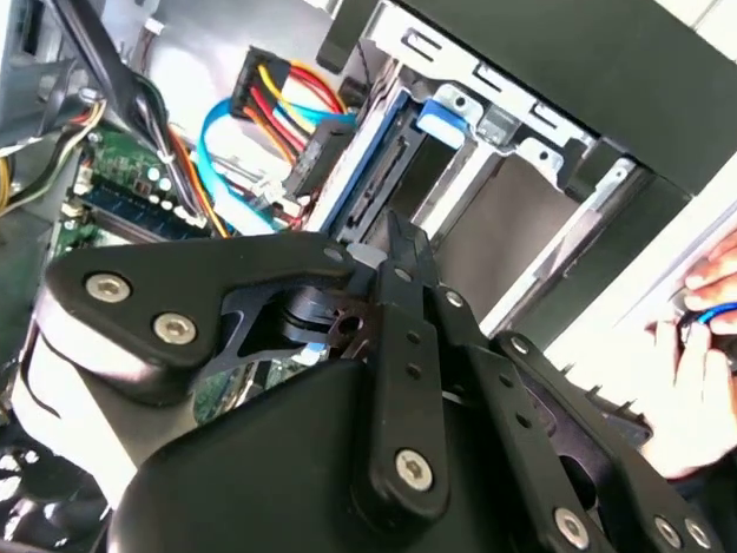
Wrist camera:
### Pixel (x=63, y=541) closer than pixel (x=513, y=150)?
no

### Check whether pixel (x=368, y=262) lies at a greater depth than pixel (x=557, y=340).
no

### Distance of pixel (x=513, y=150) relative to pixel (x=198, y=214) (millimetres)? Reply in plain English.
Estimated: 203 mm.

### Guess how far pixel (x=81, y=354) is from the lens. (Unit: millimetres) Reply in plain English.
Pixel (x=81, y=354) sits about 66 mm away.

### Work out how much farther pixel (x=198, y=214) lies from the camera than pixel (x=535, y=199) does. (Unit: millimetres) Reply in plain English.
Roughly 57 mm.

